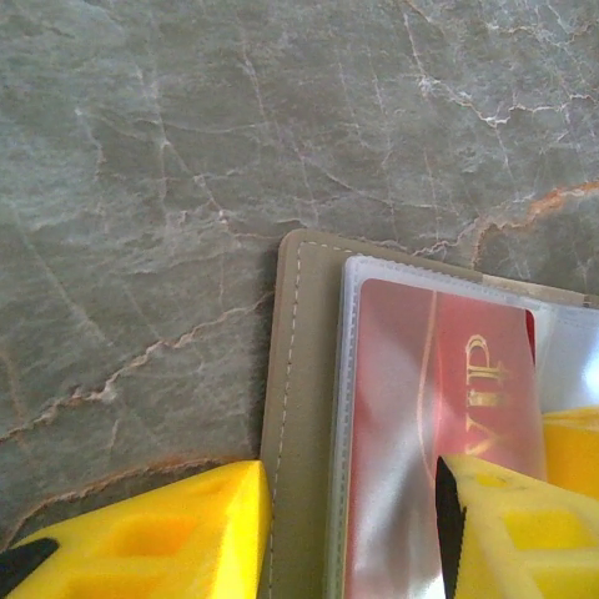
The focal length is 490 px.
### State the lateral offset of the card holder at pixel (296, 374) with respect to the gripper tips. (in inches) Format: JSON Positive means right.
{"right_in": -0.5}

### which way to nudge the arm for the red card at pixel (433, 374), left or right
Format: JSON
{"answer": "right"}

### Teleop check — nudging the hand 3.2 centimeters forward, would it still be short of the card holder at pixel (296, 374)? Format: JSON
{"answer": false}

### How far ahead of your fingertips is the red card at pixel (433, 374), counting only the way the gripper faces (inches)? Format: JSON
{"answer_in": 0.7}

